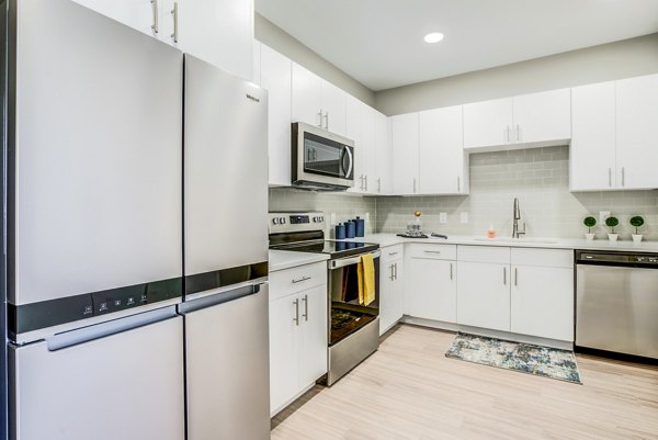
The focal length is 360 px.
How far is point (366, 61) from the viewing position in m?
3.51

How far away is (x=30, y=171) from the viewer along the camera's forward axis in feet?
2.86

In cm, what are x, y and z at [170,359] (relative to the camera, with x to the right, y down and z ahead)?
(-53, 47, 120)

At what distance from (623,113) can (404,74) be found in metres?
1.96

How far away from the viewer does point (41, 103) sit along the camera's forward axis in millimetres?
890

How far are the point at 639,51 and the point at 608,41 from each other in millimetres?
269

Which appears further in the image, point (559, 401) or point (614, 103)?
point (614, 103)

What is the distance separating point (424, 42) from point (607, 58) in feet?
5.47

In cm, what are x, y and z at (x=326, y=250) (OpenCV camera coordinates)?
(-2, 21, 248)

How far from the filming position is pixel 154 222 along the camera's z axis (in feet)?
3.76

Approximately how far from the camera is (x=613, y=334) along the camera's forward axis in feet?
8.98

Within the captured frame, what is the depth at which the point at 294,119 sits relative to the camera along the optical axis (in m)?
2.51

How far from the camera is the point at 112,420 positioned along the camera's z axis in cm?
104

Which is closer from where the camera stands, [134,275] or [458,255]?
[134,275]

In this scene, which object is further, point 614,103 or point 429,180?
point 429,180

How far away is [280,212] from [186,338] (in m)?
1.62

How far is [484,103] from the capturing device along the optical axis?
11.3ft

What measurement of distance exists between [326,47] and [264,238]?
231 cm

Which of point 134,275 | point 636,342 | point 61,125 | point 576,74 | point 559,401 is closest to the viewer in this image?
point 61,125

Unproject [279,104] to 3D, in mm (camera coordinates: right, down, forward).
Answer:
(-329, -760, 2357)

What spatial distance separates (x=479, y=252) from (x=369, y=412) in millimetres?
1809

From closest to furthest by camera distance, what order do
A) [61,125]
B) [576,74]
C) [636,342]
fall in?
[61,125]
[636,342]
[576,74]

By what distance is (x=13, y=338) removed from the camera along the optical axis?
2.86ft
